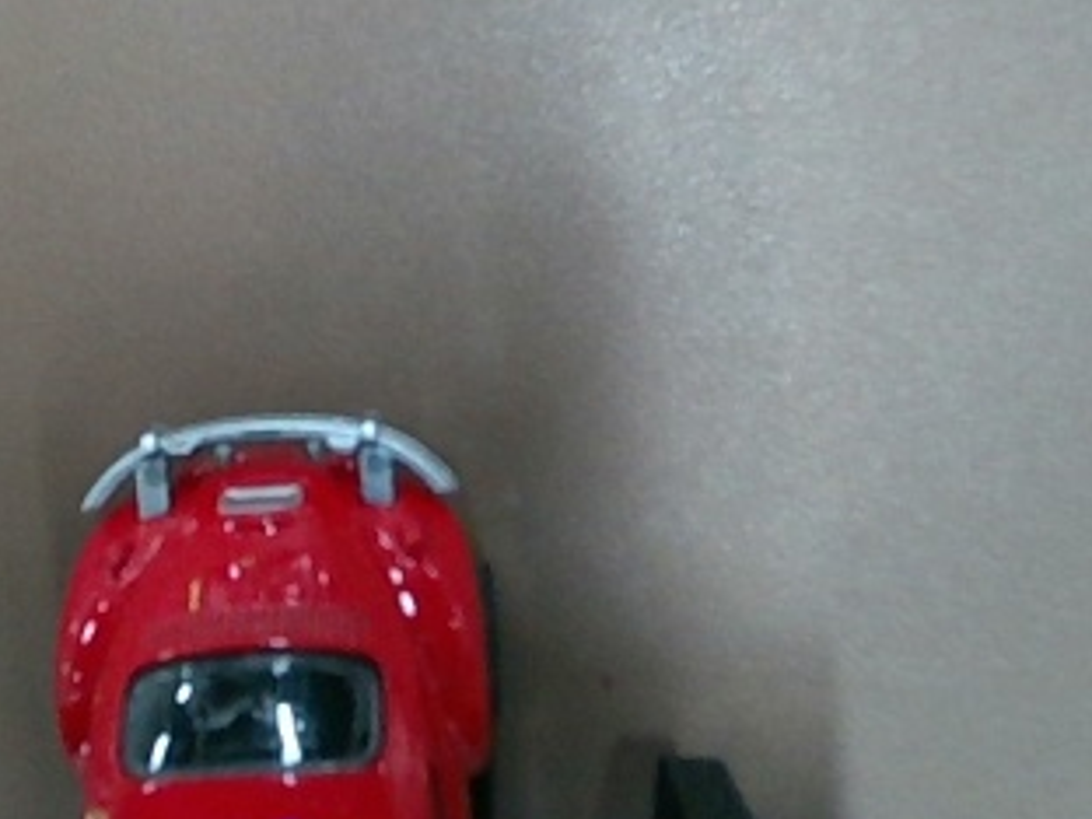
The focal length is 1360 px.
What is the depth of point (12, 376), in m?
0.15
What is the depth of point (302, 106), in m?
0.15
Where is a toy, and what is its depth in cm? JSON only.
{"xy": [274, 628], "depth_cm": 12.7}
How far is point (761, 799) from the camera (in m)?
0.15
